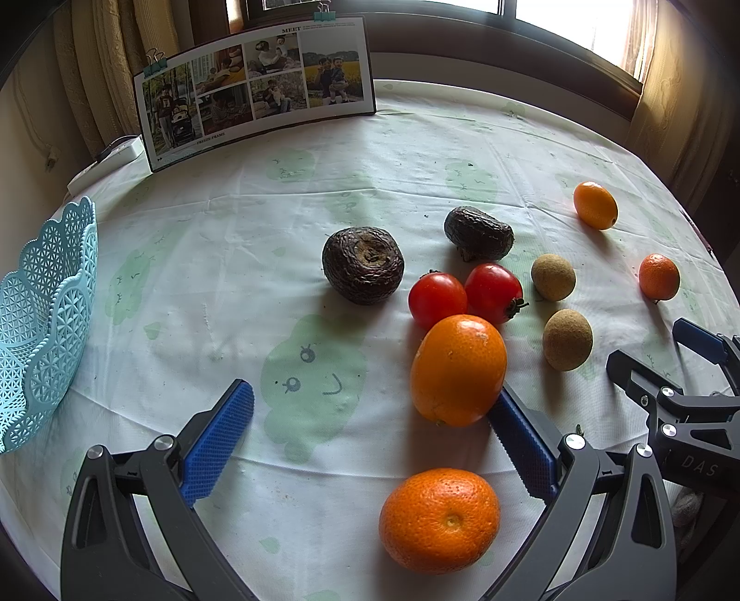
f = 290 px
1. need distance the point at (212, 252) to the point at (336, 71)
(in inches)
10.5
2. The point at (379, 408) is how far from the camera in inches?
4.3
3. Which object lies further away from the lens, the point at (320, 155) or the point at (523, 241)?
point at (320, 155)
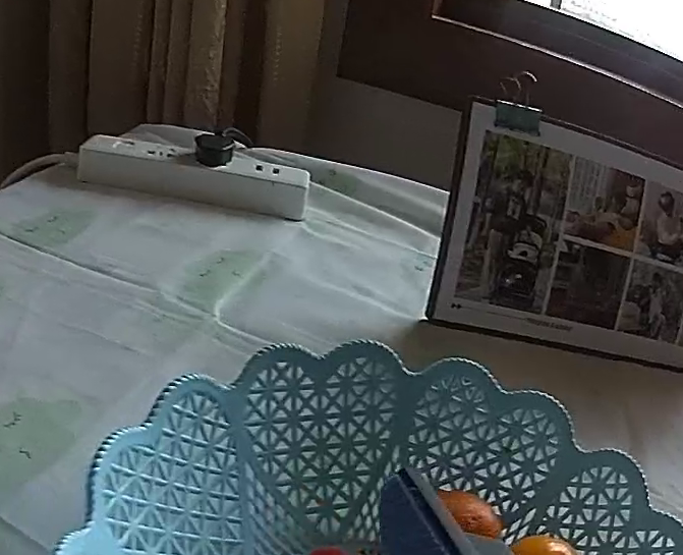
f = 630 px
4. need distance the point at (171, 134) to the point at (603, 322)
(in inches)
16.6
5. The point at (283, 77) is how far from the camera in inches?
30.4
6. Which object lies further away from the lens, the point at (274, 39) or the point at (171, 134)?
point at (274, 39)
